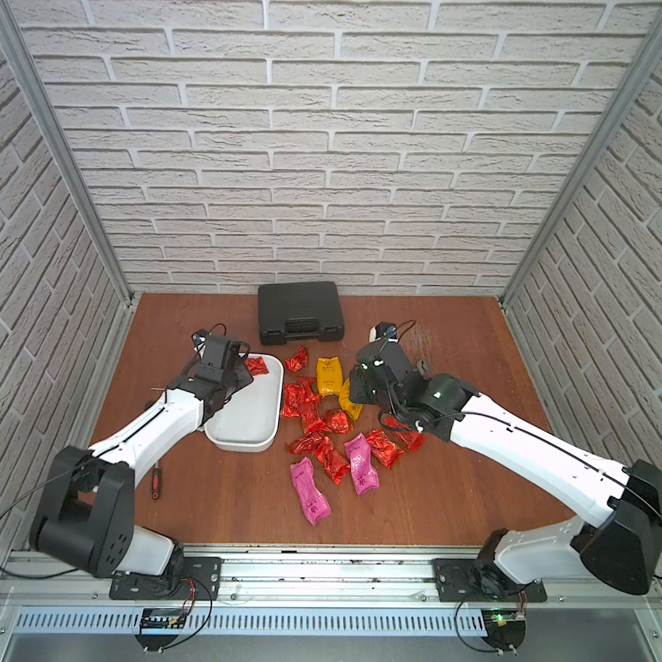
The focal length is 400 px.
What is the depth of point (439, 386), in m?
0.55
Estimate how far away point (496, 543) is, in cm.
66.7
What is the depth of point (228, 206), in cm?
104.0
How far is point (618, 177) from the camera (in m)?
0.85
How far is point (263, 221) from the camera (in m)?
1.07
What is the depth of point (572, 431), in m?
0.98
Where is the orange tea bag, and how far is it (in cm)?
(326, 369), 102.6 cm
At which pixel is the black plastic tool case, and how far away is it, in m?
(287, 310), 1.177 m
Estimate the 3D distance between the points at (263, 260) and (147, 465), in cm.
76.7
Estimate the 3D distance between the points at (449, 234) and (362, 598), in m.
0.90
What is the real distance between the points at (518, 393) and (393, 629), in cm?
63.1
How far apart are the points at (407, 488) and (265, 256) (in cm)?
71.9
